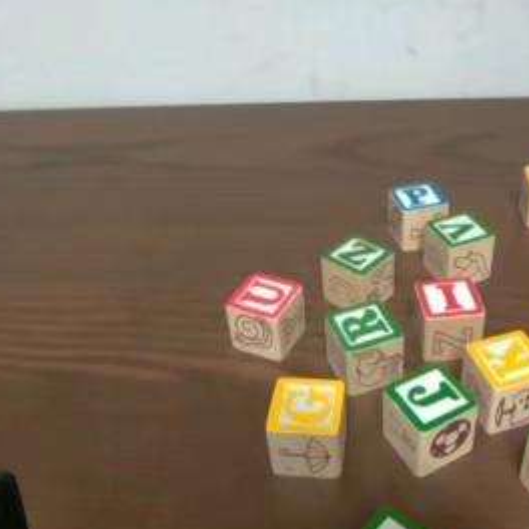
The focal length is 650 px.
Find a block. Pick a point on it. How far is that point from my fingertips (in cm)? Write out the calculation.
Where the fingertips would meet: at (326, 510), depth ≈ 9.5 cm
Block: at (263, 305), depth ≈ 32.6 cm
Forward = object depth − fingertip depth = 32.6 − 9.5 = 23.1 cm
Right of the fingertips ≈ -3.4 cm
Down from the fingertips ≈ -2.1 cm
Total distance = √(forward² + right² + down²) = √(23.1² + (-3.4)² + (-2.1)²) = 23.4 cm
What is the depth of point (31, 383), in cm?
33.1
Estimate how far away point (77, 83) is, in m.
0.61
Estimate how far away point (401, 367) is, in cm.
31.6
